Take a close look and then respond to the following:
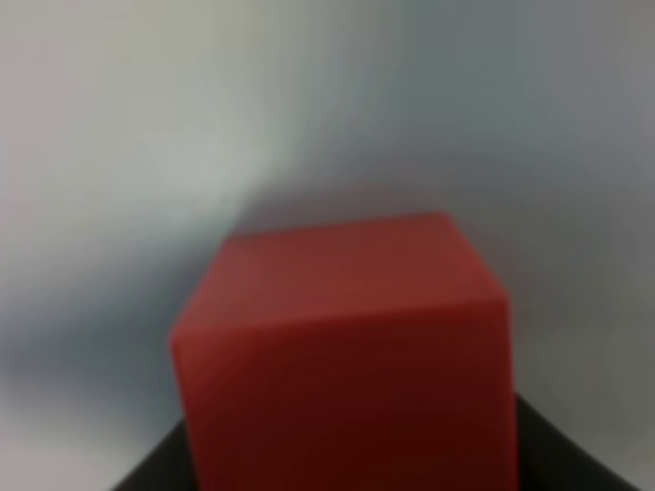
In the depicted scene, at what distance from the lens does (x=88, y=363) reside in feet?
0.47

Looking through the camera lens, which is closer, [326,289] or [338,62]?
[326,289]

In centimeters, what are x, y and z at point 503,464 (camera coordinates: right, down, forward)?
(2.7, 3.4, 9.7)

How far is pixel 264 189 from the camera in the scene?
13.2 centimetres

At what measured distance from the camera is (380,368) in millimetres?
92

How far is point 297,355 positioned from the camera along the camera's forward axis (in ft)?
0.30

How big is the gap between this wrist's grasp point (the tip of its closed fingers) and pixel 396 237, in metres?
0.03

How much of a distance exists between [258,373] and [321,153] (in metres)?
0.06

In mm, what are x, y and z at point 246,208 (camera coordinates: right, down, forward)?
(-18, -8, 133)

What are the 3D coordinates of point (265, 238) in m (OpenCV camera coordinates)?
(-0.013, -0.002, 0.130)

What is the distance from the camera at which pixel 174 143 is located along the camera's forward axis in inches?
5.06

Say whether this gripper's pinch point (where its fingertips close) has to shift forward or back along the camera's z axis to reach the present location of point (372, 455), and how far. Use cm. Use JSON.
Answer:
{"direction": "back", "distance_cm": 2.3}

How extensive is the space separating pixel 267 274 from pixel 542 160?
65mm

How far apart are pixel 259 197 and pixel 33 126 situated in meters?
0.05

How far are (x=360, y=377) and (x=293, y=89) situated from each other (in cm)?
6.3

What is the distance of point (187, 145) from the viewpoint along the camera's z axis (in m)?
0.13

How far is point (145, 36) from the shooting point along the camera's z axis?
0.404 ft

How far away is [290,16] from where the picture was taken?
12.4cm

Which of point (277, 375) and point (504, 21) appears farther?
point (504, 21)

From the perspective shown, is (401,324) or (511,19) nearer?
(401,324)

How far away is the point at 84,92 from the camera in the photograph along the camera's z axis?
0.12m

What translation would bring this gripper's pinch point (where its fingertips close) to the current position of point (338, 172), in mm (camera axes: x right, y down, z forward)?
(-1, -46, 12)

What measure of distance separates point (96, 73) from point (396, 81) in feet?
0.20

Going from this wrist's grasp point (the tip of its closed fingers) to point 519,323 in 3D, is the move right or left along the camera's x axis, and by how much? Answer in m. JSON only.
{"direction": "right", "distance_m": 0.041}

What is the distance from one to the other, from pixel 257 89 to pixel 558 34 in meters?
0.06
